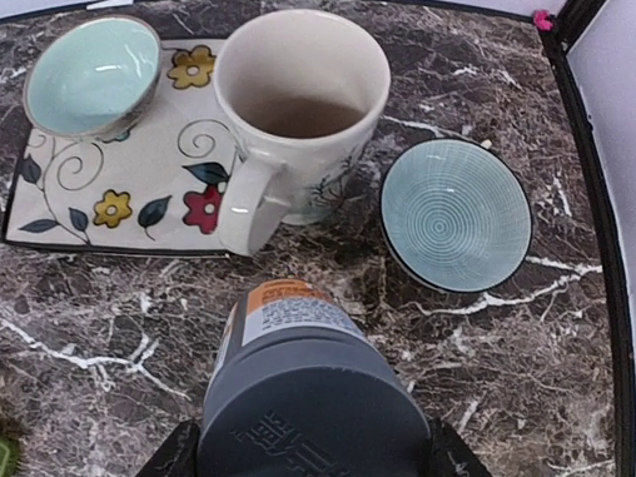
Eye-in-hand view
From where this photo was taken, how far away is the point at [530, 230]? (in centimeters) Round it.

28 cm

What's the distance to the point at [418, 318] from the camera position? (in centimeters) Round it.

31 cm

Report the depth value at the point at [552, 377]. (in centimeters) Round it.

30 cm

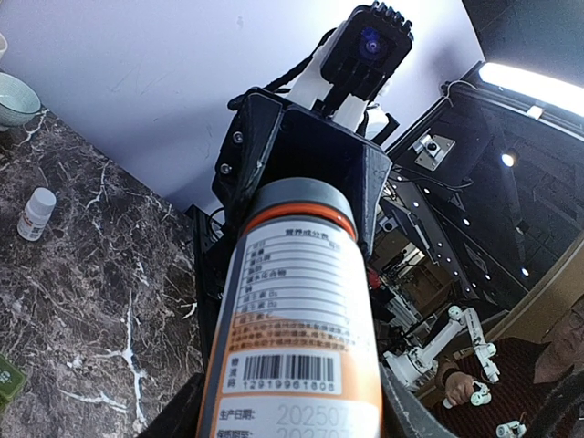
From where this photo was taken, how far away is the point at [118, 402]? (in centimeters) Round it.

24 cm

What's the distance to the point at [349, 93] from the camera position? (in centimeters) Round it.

17 cm

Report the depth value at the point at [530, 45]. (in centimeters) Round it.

221 cm

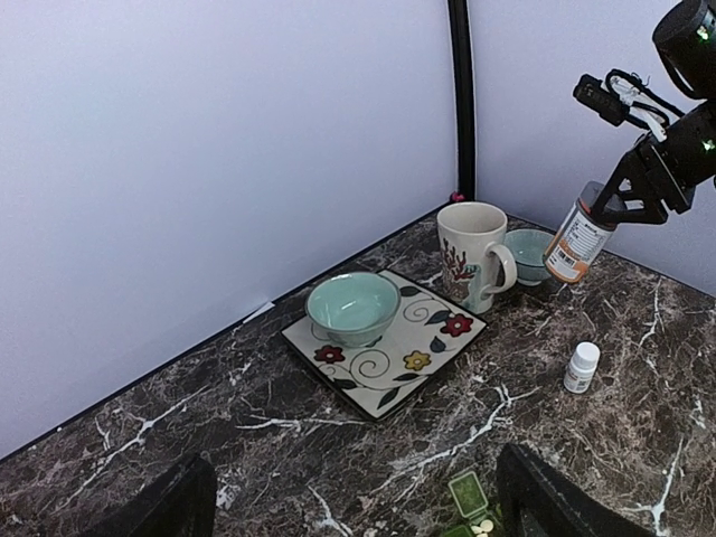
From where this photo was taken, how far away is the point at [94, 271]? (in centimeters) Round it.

44 cm

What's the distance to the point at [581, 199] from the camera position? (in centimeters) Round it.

33 cm

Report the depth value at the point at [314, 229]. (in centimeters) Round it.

66 cm

